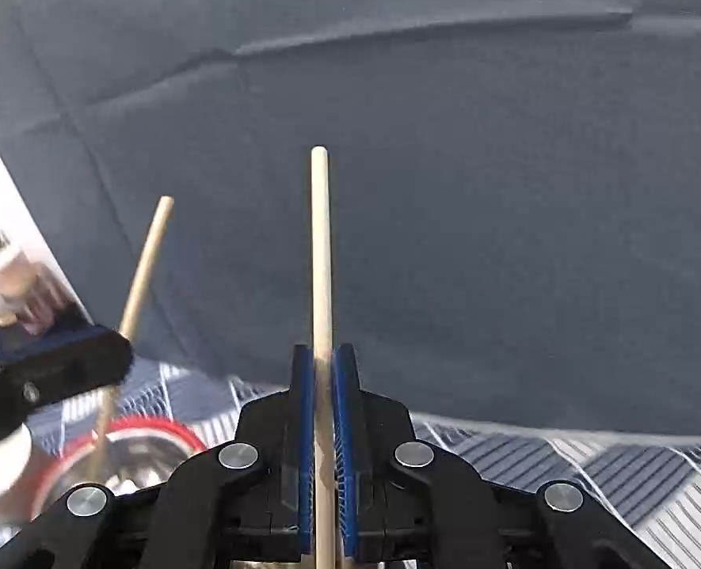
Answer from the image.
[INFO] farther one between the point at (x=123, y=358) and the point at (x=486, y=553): The point at (x=123, y=358).
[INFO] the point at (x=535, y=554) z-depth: 0.07 m.
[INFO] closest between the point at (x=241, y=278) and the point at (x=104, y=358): The point at (x=104, y=358).
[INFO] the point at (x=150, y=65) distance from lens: 0.27 m.
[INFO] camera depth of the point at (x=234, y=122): 0.28 m.
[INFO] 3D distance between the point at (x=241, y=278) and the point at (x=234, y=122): 0.14 m.
